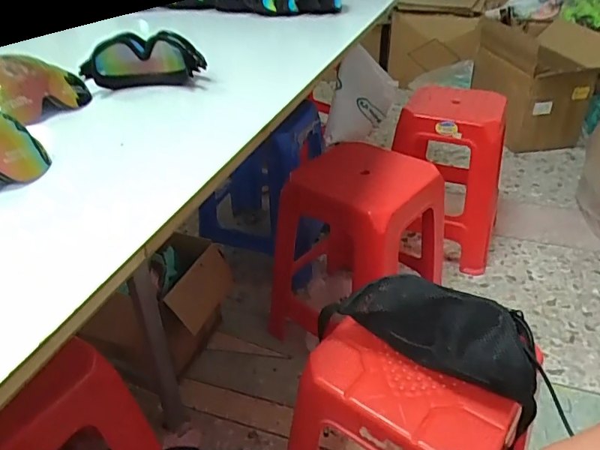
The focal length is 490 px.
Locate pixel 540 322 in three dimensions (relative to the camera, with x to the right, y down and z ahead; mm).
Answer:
(647, 264, 1313)

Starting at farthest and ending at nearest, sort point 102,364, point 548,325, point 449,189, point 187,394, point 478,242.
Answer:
point 449,189, point 478,242, point 548,325, point 187,394, point 102,364

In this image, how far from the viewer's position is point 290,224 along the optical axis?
44.15 inches

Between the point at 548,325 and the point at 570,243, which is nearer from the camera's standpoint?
the point at 548,325

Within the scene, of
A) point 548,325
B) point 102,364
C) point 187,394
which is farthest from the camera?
point 548,325

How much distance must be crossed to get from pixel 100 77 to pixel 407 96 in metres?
2.30

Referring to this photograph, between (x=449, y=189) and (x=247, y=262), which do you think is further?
(x=449, y=189)

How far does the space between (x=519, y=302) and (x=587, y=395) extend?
0.32 meters

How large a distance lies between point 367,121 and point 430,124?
255 mm

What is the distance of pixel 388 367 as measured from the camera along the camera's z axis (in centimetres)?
67.7

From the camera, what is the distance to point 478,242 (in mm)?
1451

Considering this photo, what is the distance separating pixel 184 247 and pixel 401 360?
2.239 feet

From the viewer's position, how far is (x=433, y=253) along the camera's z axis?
1.28m

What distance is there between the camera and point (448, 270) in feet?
4.76

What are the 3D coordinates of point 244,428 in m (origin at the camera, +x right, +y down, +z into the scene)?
(-0.121, 0.445, 1.066)

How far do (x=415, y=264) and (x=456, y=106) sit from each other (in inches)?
18.96

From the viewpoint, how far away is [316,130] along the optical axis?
4.624ft

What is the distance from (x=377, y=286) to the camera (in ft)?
2.17

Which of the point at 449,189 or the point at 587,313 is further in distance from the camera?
the point at 449,189

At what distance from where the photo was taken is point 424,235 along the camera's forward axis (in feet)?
3.89

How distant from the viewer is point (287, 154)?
1283 millimetres

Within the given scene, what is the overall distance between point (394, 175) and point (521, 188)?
1.05 meters

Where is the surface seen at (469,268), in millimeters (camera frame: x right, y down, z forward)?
(510, 132, 1465)
